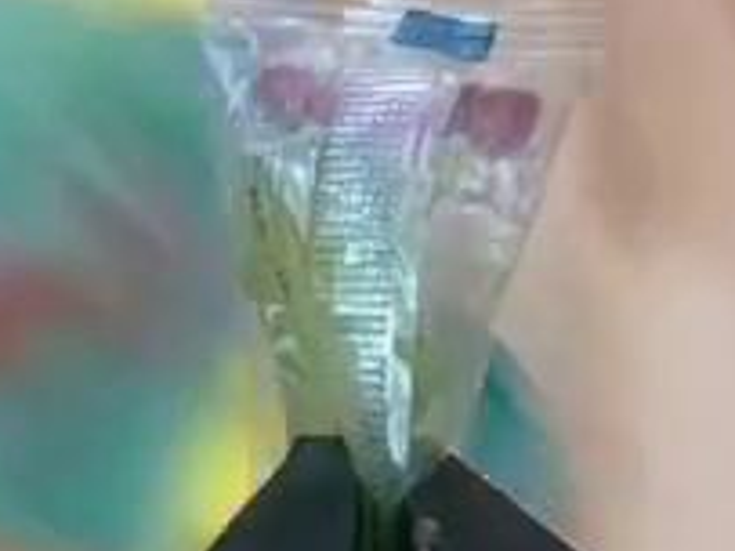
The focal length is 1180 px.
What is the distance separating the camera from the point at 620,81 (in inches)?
14.09

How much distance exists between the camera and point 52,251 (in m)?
0.315

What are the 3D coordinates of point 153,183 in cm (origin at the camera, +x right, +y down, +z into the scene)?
(-6.1, -2.6, 32.8)

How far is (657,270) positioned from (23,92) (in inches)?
7.40

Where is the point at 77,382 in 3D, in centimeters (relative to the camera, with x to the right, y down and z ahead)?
(-7.6, 2.8, 30.2)

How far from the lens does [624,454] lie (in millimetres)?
312

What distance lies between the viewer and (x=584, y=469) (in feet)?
1.016

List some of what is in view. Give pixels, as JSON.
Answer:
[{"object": "small clear-wrapped candy", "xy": [374, 179]}]

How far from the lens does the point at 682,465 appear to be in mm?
312

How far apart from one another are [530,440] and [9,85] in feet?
0.590

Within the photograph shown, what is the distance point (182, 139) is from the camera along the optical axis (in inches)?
13.23

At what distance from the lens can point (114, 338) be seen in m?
0.308

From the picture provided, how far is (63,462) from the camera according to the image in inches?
11.59

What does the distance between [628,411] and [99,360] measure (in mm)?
140
